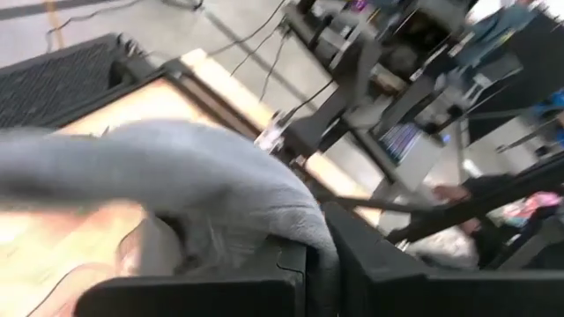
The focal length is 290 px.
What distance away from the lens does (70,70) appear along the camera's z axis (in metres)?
0.893

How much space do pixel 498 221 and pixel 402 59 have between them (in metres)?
1.509

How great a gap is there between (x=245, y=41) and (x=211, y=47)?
43.7 cm

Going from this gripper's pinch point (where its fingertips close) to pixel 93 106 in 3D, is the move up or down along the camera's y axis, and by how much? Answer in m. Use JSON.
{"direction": "up", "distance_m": 0.130}

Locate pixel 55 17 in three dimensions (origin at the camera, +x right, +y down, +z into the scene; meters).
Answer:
(-1.361, -0.862, 1.684)

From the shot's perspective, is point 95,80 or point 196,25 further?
point 196,25

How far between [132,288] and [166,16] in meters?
2.662

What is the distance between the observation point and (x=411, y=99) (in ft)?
1.016

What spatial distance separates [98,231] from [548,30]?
512.4cm

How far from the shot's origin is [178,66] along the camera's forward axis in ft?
2.405

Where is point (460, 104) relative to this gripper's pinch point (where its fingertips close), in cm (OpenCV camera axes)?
(19.2, -8.5, 21.6)

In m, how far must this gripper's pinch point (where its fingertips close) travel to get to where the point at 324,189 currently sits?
0.671

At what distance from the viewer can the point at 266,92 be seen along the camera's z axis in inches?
95.32

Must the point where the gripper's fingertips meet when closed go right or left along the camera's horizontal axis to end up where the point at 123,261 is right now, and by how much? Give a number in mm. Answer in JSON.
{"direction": "left", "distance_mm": 271}

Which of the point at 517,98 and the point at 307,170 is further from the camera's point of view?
the point at 517,98

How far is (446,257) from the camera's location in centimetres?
135.4

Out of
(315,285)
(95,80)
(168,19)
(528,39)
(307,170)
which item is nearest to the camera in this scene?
(315,285)

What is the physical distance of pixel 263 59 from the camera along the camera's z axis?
267.8 cm

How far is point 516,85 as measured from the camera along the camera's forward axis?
3837 mm

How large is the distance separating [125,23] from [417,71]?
224.3cm

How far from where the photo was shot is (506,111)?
3.909 meters

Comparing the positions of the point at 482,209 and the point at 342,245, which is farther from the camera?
the point at 482,209

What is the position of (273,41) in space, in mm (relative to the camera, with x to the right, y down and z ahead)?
(-110, -1239, 2941)

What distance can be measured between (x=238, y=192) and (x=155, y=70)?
71.3 cm

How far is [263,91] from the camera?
240.0 centimetres

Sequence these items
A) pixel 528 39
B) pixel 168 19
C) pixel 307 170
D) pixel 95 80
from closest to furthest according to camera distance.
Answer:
1. pixel 307 170
2. pixel 95 80
3. pixel 168 19
4. pixel 528 39

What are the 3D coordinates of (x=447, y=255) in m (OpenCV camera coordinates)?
(0.787, 0.455, 1.367)
